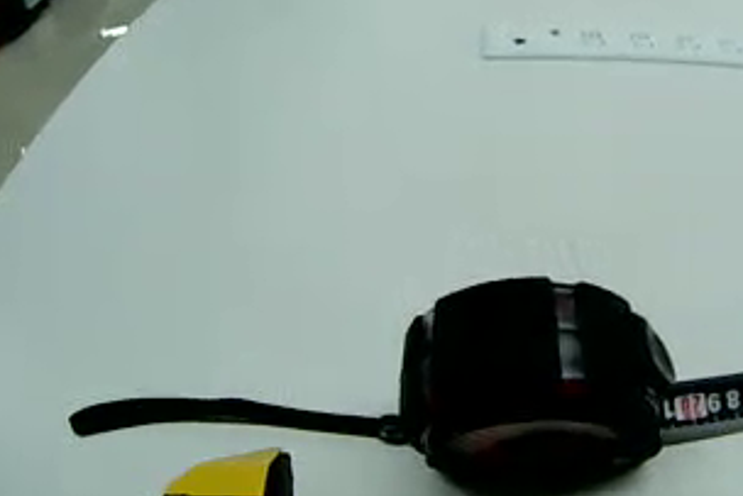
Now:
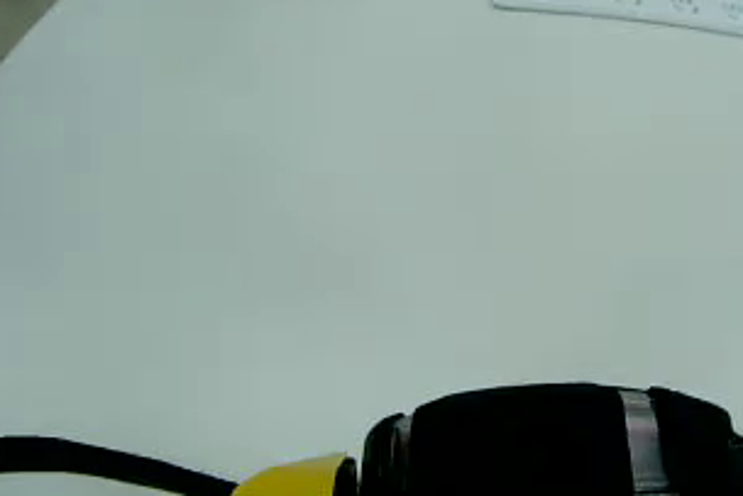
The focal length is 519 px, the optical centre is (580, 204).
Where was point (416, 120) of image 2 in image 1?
[426, 153]
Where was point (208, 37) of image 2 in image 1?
[246, 94]
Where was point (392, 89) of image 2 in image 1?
[405, 130]
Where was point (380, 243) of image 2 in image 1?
[404, 244]
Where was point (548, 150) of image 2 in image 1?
[529, 169]
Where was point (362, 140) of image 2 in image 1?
[385, 170]
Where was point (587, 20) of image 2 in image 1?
[560, 63]
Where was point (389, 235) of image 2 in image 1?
[411, 238]
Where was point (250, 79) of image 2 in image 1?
[288, 127]
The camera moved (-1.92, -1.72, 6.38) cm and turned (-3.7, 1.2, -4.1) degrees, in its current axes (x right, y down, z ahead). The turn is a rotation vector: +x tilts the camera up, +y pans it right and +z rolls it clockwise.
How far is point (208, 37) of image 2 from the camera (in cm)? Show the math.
Match in image 1: (246, 94)
Lens distortion: too large to triangulate
Depth by eye: about 24.9 cm
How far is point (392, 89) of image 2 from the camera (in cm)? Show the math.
Match in image 1: (405, 130)
Lens distortion: too large to triangulate
Depth by eye: about 23.9 cm
